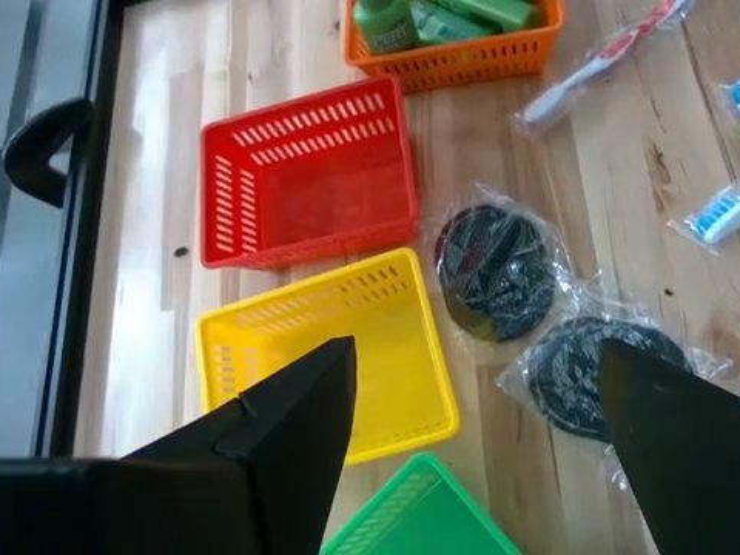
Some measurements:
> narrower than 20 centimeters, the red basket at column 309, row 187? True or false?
true
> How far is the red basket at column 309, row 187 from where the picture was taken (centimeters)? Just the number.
39.6
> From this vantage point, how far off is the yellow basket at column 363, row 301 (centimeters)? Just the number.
34.7
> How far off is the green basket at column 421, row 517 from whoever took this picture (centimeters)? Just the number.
31.2
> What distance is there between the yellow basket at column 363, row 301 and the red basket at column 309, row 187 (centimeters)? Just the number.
11.2
